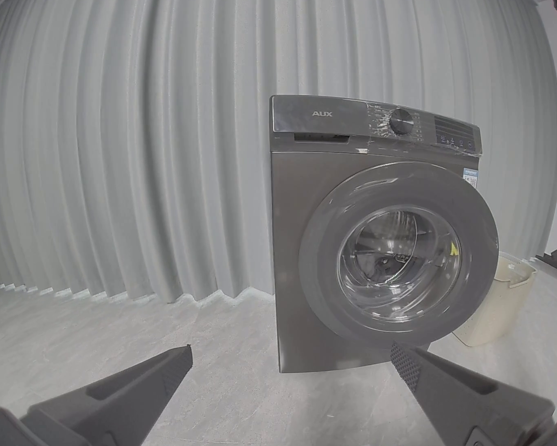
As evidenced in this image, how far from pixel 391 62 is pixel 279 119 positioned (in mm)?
901

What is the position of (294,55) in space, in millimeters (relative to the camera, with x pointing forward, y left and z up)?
(819, -68, 759)

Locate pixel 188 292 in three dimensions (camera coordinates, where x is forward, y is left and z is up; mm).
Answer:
(1110, 512, -387)

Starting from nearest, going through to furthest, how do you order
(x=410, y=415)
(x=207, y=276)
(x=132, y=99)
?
(x=410, y=415), (x=132, y=99), (x=207, y=276)

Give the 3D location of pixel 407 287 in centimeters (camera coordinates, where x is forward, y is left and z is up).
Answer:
(55.9, -39.2, -19.0)

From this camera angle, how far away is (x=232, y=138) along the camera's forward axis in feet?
3.127

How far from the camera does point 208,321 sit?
3.062 feet

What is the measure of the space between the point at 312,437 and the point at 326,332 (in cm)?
31.9

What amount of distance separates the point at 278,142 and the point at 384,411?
0.820 meters

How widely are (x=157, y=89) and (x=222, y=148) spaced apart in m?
0.442

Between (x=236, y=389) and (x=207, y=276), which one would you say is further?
(x=207, y=276)

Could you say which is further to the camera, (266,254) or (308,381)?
(266,254)

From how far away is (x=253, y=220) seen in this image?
103.6 centimetres

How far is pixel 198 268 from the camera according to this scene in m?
1.071

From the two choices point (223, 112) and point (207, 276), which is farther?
point (207, 276)

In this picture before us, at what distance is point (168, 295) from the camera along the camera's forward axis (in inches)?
41.39

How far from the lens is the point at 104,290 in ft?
3.542

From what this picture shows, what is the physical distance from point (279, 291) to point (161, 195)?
0.795 meters

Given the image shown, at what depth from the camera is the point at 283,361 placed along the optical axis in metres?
0.609

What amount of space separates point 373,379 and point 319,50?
1401mm

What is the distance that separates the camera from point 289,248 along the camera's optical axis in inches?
19.99

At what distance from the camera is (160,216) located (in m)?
0.994

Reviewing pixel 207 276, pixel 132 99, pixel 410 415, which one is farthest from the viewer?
pixel 207 276
